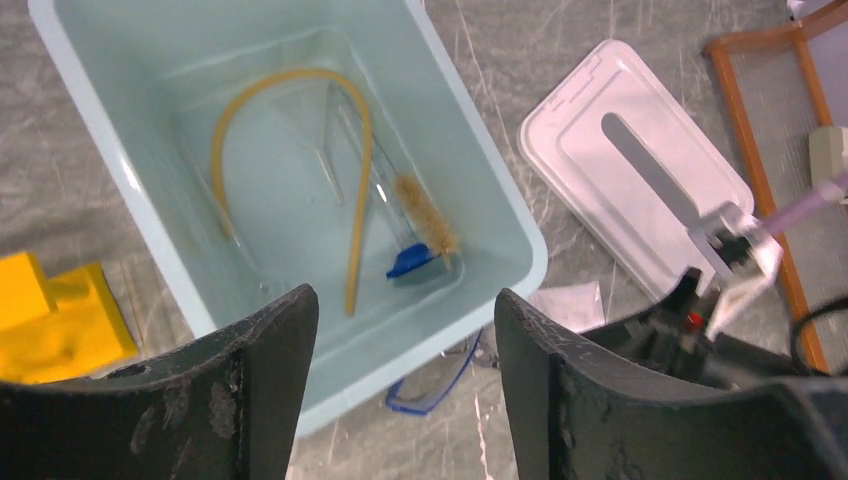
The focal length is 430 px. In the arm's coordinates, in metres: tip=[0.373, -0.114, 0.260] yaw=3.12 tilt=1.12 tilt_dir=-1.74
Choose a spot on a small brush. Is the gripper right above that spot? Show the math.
Small brush: at (424, 214)
Where the gripper would land: (331, 317)
Error right in the picture ≈ 0.066 m
Error up in the picture ≈ 0.085 m
Picture right, in the arm's axes = (cos(yaw), sin(yaw)) = (cos(3.12), sin(3.12)) = (-1.000, 0.022)
Picture up, in the arm's axes = (-sin(yaw), cos(yaw)) = (-0.022, -1.000)
Move = error right × picture right + error up × picture up = 0.066 × (-1.000, 0.022) + 0.085 × (-0.022, -1.000) = (-0.068, -0.084) m
Target = tip + move = (0.373, -0.114) + (-0.068, -0.084) = (0.305, -0.198) m
Distance to move = √((-0.068)² + (-0.084)²) = 0.108 m
Lined up (within 0.02 m)? 0.108 ≥ 0.02, so no
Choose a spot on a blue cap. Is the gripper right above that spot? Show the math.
Blue cap: at (408, 262)
Where the gripper would land: (331, 317)
Error right in the picture ≈ 0.056 m
Error up in the picture ≈ 0.046 m
Picture right, in the arm's axes = (cos(yaw), sin(yaw)) = (cos(3.12), sin(3.12)) = (-1.000, 0.022)
Picture up, in the arm's axes = (-sin(yaw), cos(yaw)) = (-0.022, -1.000)
Move = error right × picture right + error up × picture up = 0.056 × (-1.000, 0.022) + 0.046 × (-0.022, -1.000) = (-0.057, -0.045) m
Target = tip + move = (0.373, -0.114) + (-0.057, -0.045) = (0.316, -0.159) m
Distance to move = √((-0.057)² + (-0.045)²) = 0.073 m
Lined up (within 0.02 m)? 0.073 ≥ 0.02, so no
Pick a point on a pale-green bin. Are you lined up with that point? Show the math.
Pale-green bin: at (501, 235)
Where the gripper would land: (331, 317)
Error right in the picture ≈ 0.105 m
Error up in the picture ≈ 0.057 m
Picture right, in the arm's axes = (cos(yaw), sin(yaw)) = (cos(3.12), sin(3.12)) = (-1.000, 0.022)
Picture up, in the arm's axes = (-sin(yaw), cos(yaw)) = (-0.022, -1.000)
Move = error right × picture right + error up × picture up = 0.105 × (-1.000, 0.022) + 0.057 × (-0.022, -1.000) = (-0.106, -0.055) m
Target = tip + move = (0.373, -0.114) + (-0.106, -0.055) = (0.267, -0.169) m
Distance to move = √((-0.106)² + (-0.055)²) = 0.119 m
Lined up (within 0.02 m)? 0.119 ≥ 0.02, so no
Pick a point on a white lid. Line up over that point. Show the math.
White lid: at (640, 191)
Where the gripper would land: (331, 317)
Error right in the picture ≈ 0.335 m
Error up in the picture ≈ 0.149 m
Picture right, in the arm's axes = (cos(yaw), sin(yaw)) = (cos(3.12), sin(3.12)) = (-1.000, 0.022)
Picture up, in the arm's axes = (-sin(yaw), cos(yaw)) = (-0.022, -1.000)
Move = error right × picture right + error up × picture up = 0.335 × (-1.000, 0.022) + 0.149 × (-0.022, -1.000) = (-0.338, -0.142) m
Target = tip + move = (0.373, -0.114) + (-0.338, -0.142) = (0.035, -0.256) m
Distance to move = √((-0.338)² + (-0.142)²) = 0.367 m
Lined up before moving (within 0.02 m)? 0.367 ≥ 0.02, so no
